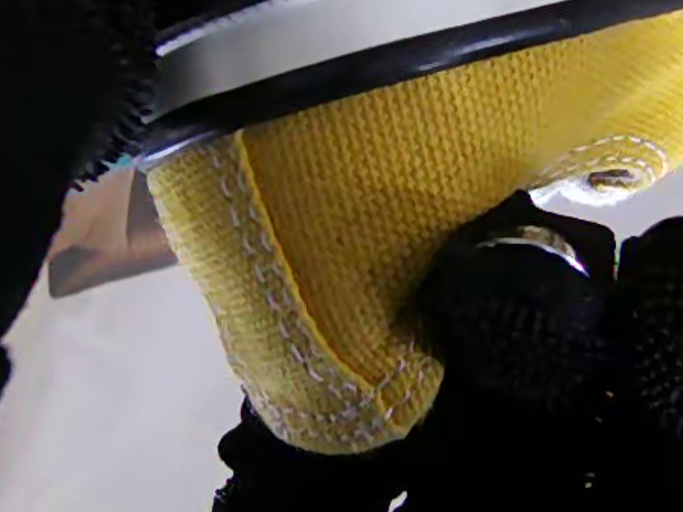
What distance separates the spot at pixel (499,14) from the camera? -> About 87 millimeters.
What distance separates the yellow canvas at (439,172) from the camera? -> About 93 millimeters.
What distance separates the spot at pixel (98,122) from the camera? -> About 74 millimeters.
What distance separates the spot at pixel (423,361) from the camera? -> About 100 millimeters.
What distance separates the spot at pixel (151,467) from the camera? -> About 863 millimeters.
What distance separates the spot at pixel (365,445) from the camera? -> About 104 millimeters.
